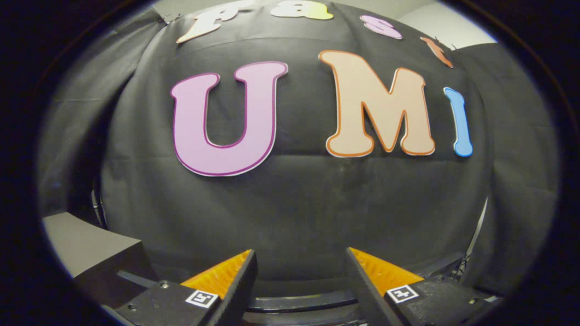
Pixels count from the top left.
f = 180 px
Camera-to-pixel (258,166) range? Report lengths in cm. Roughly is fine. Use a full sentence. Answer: The z-distance from the camera to pixel (258,166) is 15 cm.
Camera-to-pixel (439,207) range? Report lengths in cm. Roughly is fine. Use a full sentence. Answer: The z-distance from the camera to pixel (439,207) is 15 cm.
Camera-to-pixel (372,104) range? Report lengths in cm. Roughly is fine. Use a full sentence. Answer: The z-distance from the camera to pixel (372,104) is 15 cm.
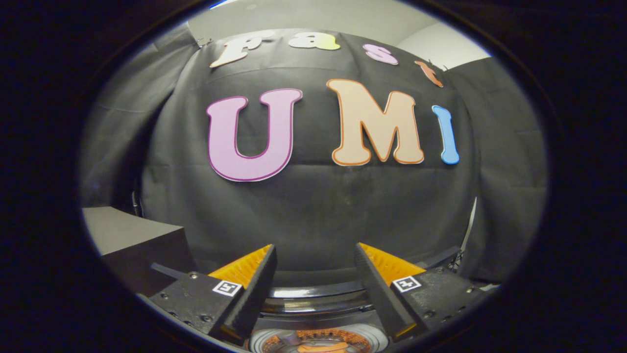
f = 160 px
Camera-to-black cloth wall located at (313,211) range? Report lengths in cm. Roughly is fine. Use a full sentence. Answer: The z-distance from the camera to the black cloth wall located at (313,211) is 17 cm.
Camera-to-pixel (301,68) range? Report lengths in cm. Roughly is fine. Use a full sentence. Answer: The z-distance from the camera to pixel (301,68) is 16 cm.
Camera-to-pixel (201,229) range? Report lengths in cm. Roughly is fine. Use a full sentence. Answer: The z-distance from the camera to pixel (201,229) is 16 cm.
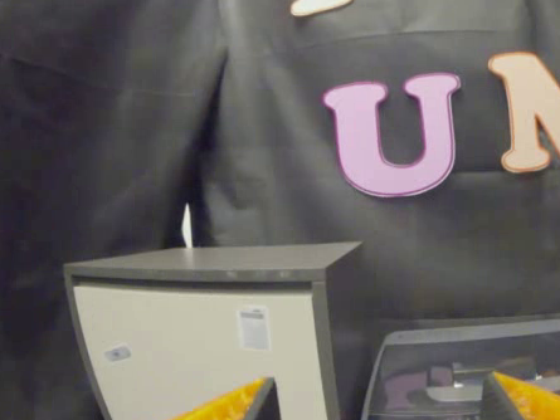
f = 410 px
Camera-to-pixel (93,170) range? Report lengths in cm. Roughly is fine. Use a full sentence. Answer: The z-distance from the camera to pixel (93,170) is 31 cm.
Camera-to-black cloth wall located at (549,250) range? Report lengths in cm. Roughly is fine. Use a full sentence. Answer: The z-distance from the camera to the black cloth wall located at (549,250) is 30 cm.
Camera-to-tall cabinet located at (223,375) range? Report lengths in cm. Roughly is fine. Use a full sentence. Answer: The z-distance from the camera to the tall cabinet located at (223,375) is 20 cm.
